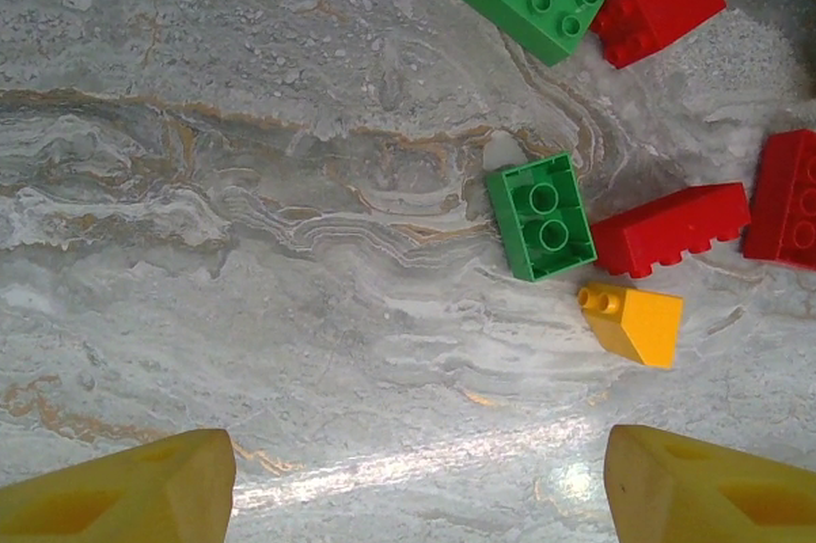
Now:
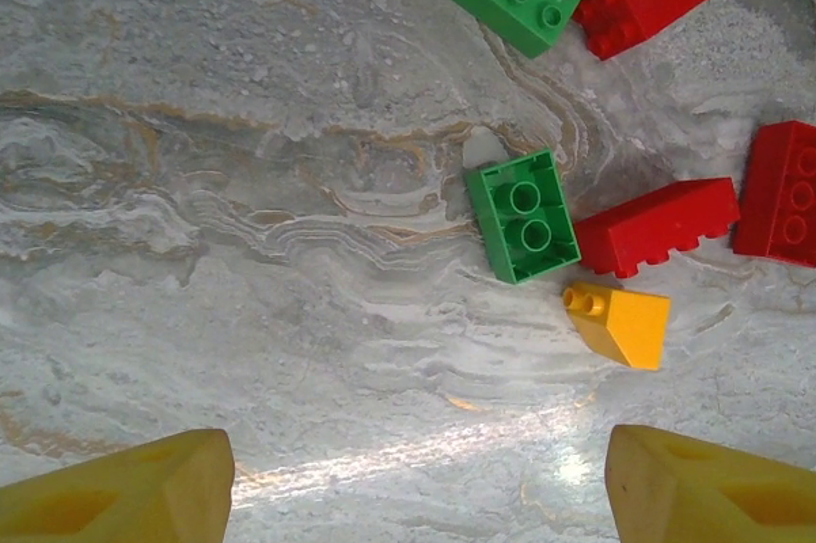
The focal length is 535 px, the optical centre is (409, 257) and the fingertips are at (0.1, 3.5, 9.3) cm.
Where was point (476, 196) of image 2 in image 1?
[497, 196]
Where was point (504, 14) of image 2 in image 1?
[525, 23]
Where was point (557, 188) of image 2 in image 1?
[574, 189]
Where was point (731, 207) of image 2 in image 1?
[742, 211]
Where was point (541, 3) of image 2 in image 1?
[560, 13]
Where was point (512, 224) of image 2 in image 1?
[530, 224]
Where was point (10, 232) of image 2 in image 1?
[52, 223]
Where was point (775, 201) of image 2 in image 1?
[785, 207]
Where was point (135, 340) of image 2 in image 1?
[166, 329]
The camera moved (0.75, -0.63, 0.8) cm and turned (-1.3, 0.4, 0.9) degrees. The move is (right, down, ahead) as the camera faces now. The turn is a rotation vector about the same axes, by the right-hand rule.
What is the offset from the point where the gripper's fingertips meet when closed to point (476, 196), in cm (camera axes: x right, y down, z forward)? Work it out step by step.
Same point in image 1: (497, 196)
Lens distortion: small
Corrected for the turn = (497, 196) rotated by (1.3, -0.4, -0.9) degrees = (492, 182)
Shift in x = 492 - 476 = 16 px
Pixels from centre = 492 - 409 = 83 px
Depth = (focal length × move right - pixels from centre × move ahead) / shift = (535 × 0.75 - 83 × 0.8) / 16 = (401.25 - 66.4) / 16 = 334.85 / 16 = 20.9 cm
Right of the camera = (x - centre x) × depth / focal length = (476 - 409) × 20.9 / 535 = 2.6 cm
Down from the camera = (y - centre y) × depth / focal length = (196 - 257) × 20.9 / 535 = -2.4 cm
From the fingertips = (right, down, depth) - fingertips = (2.6, -2.4, 20.9) - (0.1, 3.5, 9.3) = (2.5, -5.9, 11.6) cm
Between the fingers? no
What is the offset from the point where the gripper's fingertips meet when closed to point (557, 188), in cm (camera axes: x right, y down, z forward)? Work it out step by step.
Same point in image 1: (574, 189)
Lens distortion: small, but the parallax is too slight for a reliable depth
Estimated depth ≈ 21.5 cm
Right of the camera = (x - centre x) × depth / focal length = (557 - 409) × 21.5 / 535 = 5.9 cm
Down from the camera = (y - centre y) × depth / focal length = (188 - 257) × 21.5 / 535 = -2.8 cm
From the fingertips = (right, down, depth) - fingertips = (5.9, -2.8, 21.5) - (0.1, 3.5, 9.3) = (5.8, -6.3, 12.2) cm
Between the fingers? no
